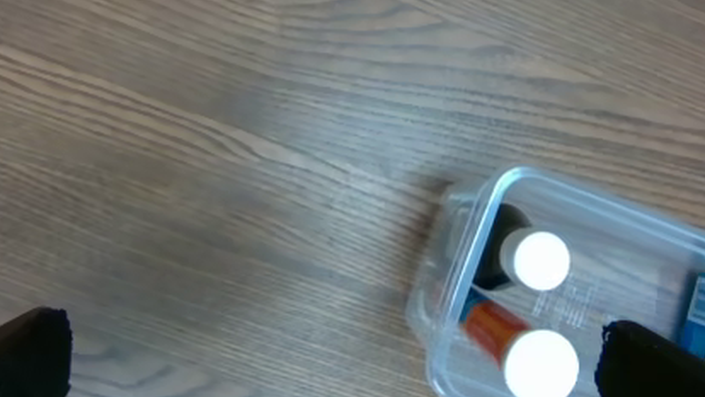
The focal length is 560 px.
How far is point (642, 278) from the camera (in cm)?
40.8
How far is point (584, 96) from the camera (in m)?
0.407
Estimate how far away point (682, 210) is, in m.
0.415
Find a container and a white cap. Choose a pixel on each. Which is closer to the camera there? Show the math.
Container: at (639, 254), depth ≈ 40.9 cm
White cap: at (540, 358), depth ≈ 25.0 cm
Compare the depths: 25.0 < 40.9
Closer to the camera: white cap
